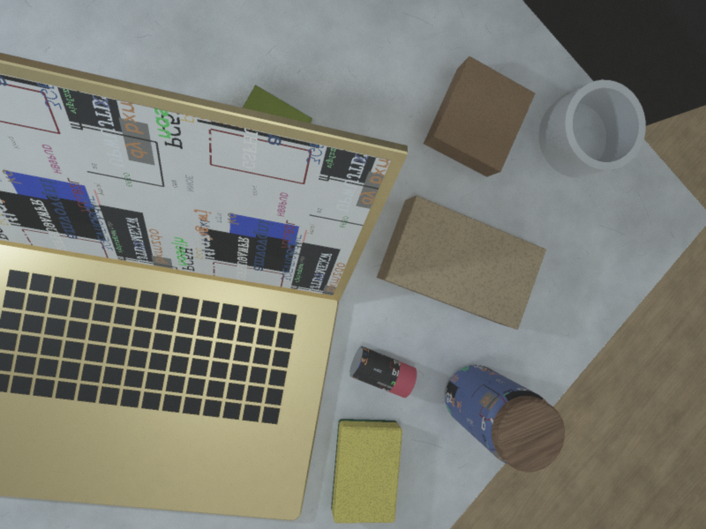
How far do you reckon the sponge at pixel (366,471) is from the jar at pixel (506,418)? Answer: 0.160 meters
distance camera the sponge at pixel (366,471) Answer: 0.464 meters
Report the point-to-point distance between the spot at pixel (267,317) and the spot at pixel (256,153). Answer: 0.199 meters
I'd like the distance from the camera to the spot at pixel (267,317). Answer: 0.458 meters
